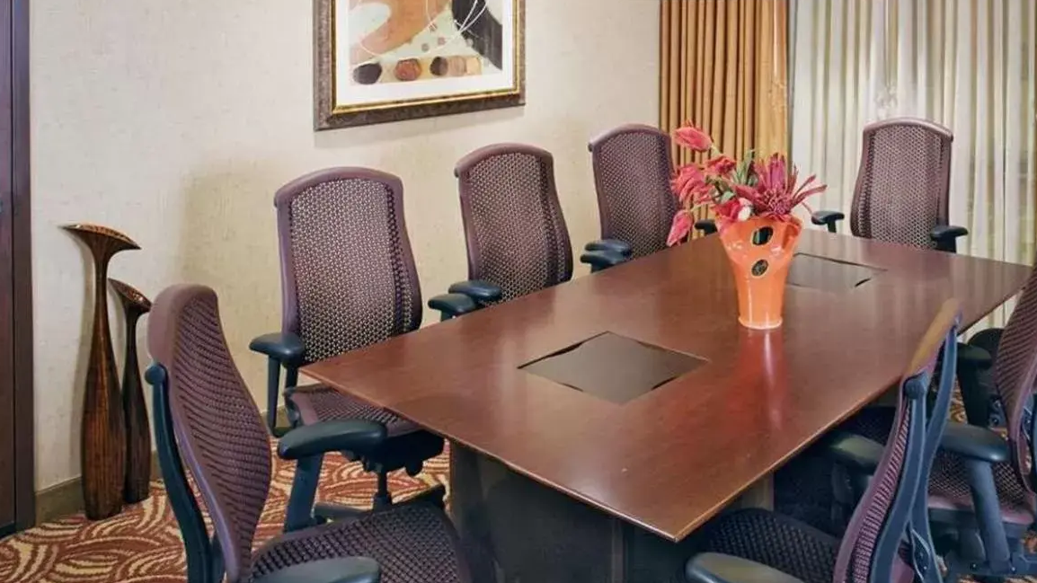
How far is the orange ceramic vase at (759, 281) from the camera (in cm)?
327.3
